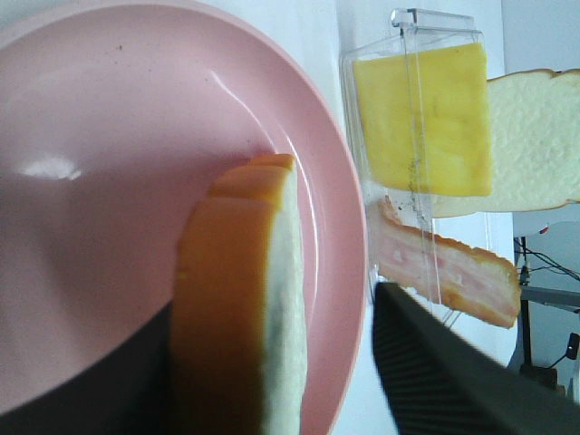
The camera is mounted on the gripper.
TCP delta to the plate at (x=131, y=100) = left: 5 cm / up: 5 cm / forward: 6 cm
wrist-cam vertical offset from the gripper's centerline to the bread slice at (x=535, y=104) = up: 2 cm
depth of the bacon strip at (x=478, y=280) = 25 cm
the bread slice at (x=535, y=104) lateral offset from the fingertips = right: 18 cm
